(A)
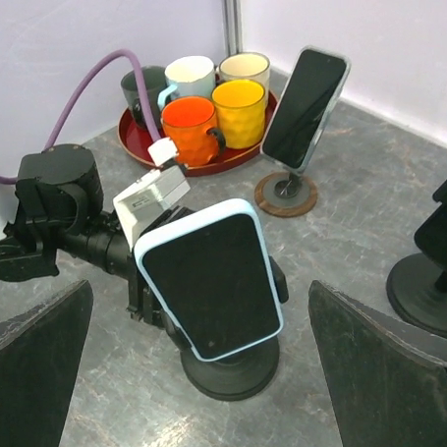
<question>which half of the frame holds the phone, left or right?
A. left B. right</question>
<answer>B</answer>
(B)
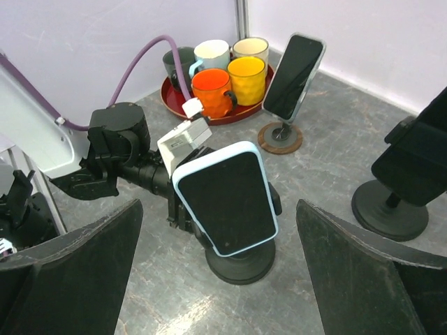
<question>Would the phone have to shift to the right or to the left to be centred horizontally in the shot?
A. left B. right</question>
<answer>A</answer>
